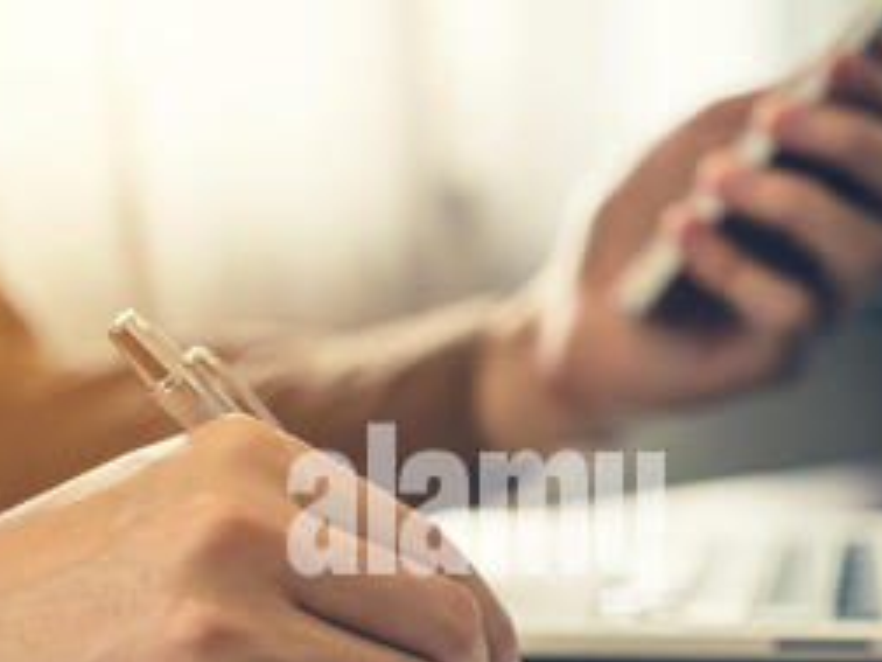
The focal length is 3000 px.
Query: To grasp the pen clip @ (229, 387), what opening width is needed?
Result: about 0.005 m
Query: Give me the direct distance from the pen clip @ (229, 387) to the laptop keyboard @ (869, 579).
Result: about 0.314 m
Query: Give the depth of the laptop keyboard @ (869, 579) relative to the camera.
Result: about 0.972 m
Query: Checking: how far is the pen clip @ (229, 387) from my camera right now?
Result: about 0.725 m
